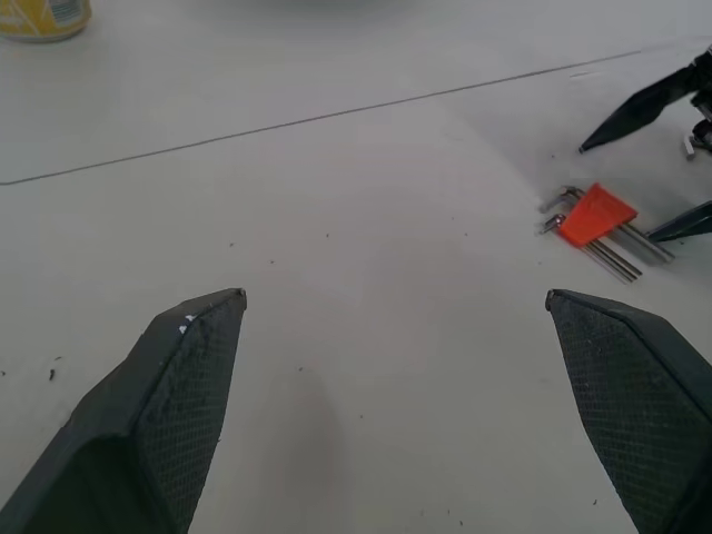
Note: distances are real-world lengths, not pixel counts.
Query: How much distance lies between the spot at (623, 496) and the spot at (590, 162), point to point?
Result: 25.2 cm
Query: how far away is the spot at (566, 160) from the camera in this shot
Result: 27.4 cm
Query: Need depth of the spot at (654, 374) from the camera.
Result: 6.6 cm
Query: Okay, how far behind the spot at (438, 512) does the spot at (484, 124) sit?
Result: 16.3 cm
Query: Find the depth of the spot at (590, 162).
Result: 27.6 cm
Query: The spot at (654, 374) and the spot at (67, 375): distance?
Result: 16.3 cm
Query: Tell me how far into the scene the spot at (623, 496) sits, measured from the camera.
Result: 7.2 cm
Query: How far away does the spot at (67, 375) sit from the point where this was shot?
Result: 14.4 cm
